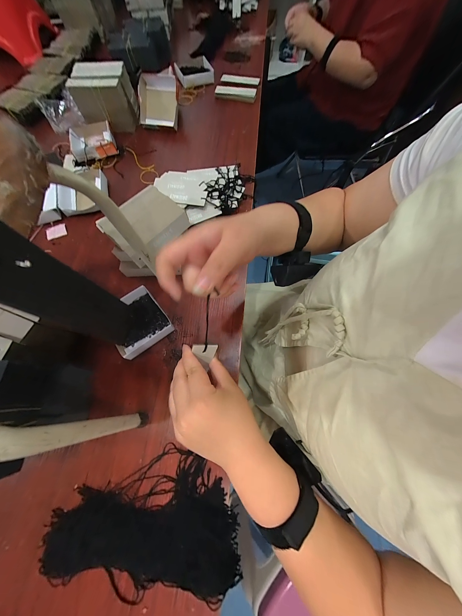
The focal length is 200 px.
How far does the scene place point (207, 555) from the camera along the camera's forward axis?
27.3 cm

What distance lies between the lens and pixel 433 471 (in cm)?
12.4

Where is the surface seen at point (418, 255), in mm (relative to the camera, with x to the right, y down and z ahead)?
(144, -40, 157)

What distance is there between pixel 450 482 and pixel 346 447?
0.063 meters

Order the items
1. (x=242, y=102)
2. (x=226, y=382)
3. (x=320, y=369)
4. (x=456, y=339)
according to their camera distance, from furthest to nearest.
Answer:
(x=242, y=102) > (x=226, y=382) > (x=320, y=369) > (x=456, y=339)

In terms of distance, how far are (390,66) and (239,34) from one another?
61.3 cm

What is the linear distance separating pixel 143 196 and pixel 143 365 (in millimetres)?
313

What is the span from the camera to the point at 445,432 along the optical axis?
0.125 meters

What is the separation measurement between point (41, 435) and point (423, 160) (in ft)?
1.349

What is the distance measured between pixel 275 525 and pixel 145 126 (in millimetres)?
913

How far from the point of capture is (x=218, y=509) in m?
0.294

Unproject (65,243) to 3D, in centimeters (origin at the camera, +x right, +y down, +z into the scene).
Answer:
(-38.3, -14.9, 47.3)

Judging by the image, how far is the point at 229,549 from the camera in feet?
0.913

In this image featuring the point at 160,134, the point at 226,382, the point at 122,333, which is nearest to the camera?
the point at 226,382

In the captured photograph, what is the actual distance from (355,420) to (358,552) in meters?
0.149

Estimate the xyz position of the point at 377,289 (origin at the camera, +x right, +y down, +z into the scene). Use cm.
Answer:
(12.4, -1.6, 17.3)

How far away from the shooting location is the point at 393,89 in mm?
751

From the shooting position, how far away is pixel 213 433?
0.191m

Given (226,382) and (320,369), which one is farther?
(226,382)

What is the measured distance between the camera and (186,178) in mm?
474

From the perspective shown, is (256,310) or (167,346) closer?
(167,346)

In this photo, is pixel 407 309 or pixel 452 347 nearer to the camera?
pixel 452 347

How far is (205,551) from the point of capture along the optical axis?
10.79 inches
